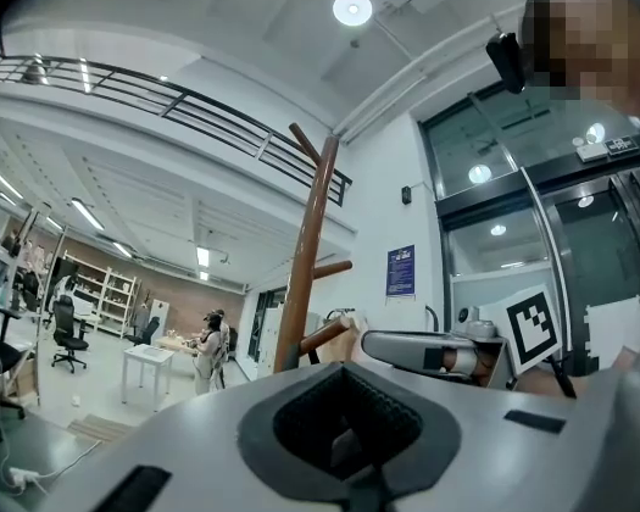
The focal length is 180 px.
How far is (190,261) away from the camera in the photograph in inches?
172.46

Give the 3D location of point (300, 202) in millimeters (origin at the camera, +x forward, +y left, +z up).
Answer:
(2153, 233, 626)

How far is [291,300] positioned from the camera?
0.24 metres

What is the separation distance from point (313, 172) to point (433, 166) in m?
1.69

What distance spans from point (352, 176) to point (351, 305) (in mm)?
2201

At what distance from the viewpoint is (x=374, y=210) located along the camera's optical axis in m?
2.26

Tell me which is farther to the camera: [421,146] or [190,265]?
[190,265]

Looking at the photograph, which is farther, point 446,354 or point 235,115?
point 235,115

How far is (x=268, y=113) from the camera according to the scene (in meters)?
2.52

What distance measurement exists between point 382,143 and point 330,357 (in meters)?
3.10

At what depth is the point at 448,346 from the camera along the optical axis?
0.14 m

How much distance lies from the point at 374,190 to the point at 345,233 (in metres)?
0.72

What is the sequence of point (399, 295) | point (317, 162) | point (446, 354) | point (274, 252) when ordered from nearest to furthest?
point (446, 354)
point (317, 162)
point (399, 295)
point (274, 252)

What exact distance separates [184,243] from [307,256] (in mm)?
4231

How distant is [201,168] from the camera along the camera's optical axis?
5.283 ft

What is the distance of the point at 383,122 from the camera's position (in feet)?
9.14

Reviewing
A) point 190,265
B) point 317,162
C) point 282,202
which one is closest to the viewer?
point 317,162

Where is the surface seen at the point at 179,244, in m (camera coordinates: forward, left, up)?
(3.533, 3.013, 0.298)

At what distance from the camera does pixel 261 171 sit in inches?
74.56

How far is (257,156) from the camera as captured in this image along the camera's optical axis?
217.9 cm

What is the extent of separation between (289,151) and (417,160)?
172.1 centimetres

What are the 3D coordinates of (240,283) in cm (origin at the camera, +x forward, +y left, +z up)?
(607.8, 272.3, -90.2)

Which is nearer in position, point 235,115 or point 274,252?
point 235,115
